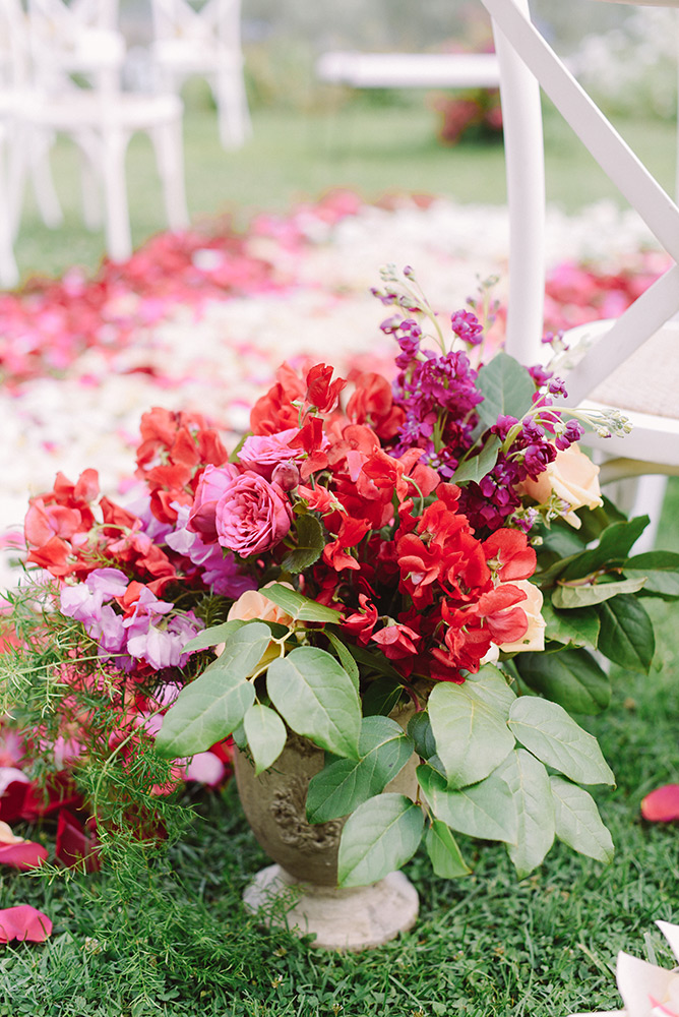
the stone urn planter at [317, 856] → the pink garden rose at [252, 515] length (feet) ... 1.1
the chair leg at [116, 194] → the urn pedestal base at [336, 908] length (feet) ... 9.5
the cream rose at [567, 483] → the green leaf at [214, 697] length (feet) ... 1.2
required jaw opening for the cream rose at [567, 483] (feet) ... 0.2
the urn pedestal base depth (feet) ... 4.5
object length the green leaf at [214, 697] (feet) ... 0.4
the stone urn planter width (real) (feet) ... 0.6
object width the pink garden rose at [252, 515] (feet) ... 0.2
